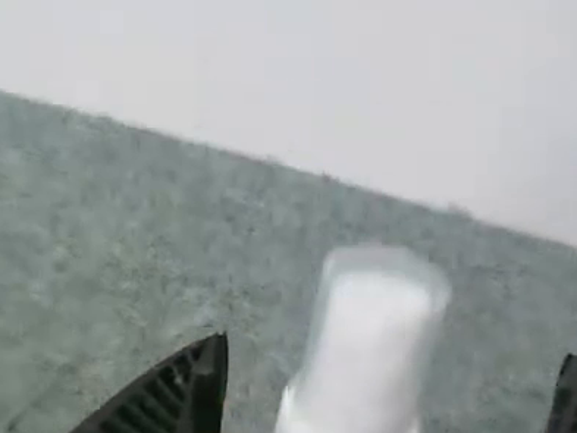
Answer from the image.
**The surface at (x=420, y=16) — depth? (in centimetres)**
28 centimetres

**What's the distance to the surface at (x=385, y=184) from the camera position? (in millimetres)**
332 millimetres

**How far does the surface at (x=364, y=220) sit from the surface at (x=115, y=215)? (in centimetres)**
12 centimetres

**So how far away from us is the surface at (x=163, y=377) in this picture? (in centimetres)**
11 centimetres

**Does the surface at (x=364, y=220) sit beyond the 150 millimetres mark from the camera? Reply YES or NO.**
YES

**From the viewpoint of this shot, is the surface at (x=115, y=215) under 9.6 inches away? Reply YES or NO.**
NO

